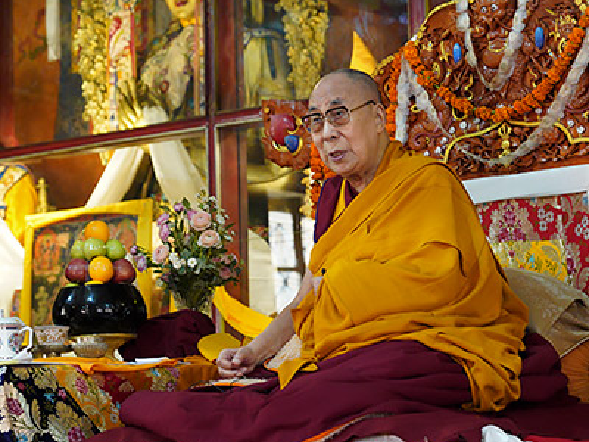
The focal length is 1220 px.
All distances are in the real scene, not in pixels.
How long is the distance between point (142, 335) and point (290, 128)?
0.91 meters

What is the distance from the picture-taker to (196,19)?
6317 millimetres

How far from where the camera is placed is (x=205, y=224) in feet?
15.4

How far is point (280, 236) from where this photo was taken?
19.5 feet

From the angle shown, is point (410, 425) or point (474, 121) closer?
point (410, 425)

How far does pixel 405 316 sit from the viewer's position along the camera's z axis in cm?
318

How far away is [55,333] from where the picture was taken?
3.98 m

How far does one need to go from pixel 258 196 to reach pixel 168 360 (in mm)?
2003

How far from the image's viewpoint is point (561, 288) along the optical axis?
367 centimetres

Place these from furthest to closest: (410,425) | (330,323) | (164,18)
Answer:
(164,18) → (330,323) → (410,425)

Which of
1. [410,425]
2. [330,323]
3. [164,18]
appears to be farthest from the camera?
[164,18]

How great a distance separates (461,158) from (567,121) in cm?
38

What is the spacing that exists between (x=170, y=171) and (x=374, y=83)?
2.63m

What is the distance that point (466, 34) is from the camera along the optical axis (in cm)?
410

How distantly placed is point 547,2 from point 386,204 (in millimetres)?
1006

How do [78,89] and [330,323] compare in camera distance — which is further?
[78,89]

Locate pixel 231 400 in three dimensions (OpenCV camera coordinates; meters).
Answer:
(-0.16, 0.47, 3.18)

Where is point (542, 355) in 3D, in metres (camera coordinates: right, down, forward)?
(0.67, 0.36, 3.30)

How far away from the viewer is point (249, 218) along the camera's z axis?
6.00 metres

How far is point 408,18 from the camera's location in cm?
564

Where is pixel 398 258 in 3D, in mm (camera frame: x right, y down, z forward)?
(278, 101, 3276)

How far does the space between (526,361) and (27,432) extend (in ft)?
4.58
